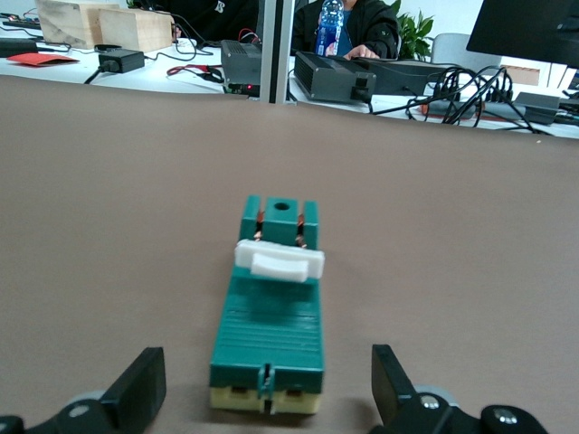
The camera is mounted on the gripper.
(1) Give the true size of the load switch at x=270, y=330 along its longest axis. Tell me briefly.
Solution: Maybe 10.5 centimeters.
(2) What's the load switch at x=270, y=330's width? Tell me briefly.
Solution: About 4.1 centimeters.
